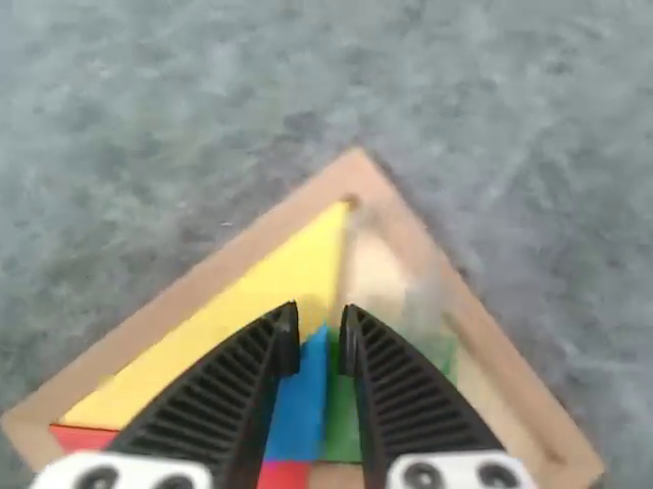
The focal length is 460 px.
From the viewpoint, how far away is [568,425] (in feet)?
0.453

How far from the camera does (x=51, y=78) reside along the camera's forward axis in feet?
0.463

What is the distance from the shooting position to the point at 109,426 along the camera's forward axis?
131 millimetres

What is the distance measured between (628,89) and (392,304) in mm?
107

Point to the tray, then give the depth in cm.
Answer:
[403, 218], 13.9 cm

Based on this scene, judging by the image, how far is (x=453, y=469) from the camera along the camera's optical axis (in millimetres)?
75

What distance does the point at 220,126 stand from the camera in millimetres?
144

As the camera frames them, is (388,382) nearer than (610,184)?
Yes

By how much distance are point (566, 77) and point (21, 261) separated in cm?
18.0

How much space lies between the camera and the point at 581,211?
0.151 m

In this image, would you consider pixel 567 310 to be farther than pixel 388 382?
Yes

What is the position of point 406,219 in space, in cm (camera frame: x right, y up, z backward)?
(2.6, 0.6, -13.9)

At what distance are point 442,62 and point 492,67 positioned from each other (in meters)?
0.017

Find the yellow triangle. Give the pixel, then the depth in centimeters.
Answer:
(266, 290), 13.5 centimeters

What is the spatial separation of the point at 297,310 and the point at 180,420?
0.167 feet

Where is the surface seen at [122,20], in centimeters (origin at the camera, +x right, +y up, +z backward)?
(-6.1, 6.8, -14.4)

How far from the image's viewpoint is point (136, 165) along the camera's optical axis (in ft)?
0.463

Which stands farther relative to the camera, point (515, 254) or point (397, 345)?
point (515, 254)

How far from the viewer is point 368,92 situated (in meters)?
0.148
